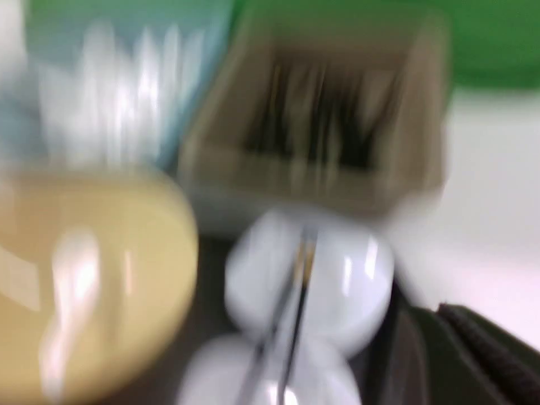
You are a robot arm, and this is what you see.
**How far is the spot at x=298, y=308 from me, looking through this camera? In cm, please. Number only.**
39.5

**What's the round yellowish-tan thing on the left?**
It looks like a tan plate or shallow bowl with a whitish item on it, but it's too blurry to be sure.

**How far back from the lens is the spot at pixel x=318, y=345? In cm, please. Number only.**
37.3

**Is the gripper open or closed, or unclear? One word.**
Unclear

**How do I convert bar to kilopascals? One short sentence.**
Multiply the bar value by 100 to get kilopascals.

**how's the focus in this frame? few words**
Very blurry, out of focus

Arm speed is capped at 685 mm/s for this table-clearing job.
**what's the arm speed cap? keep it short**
685 mm/s

